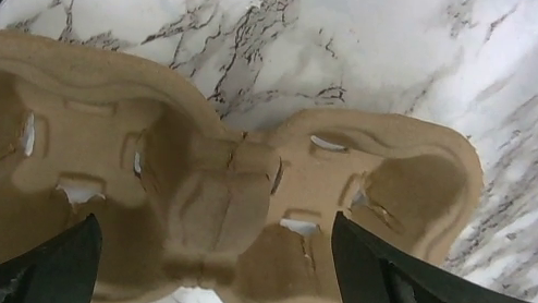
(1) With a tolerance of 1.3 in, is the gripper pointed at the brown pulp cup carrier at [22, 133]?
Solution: No
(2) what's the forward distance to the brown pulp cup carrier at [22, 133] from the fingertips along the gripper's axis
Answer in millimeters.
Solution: About 44 mm along the axis.
